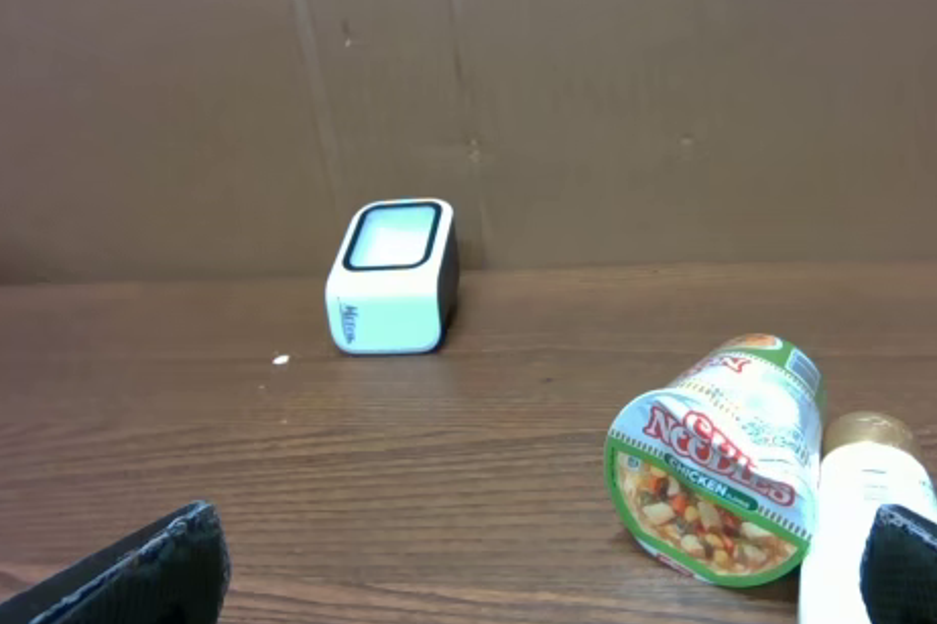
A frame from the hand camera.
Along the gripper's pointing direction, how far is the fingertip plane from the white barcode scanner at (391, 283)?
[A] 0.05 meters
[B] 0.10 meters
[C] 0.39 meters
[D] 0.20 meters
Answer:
C
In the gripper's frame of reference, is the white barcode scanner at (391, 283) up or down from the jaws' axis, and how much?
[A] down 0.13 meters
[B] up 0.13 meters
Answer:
A
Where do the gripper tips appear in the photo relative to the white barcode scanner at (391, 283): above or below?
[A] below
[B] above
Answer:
A
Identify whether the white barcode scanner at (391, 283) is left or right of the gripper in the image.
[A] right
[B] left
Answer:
B
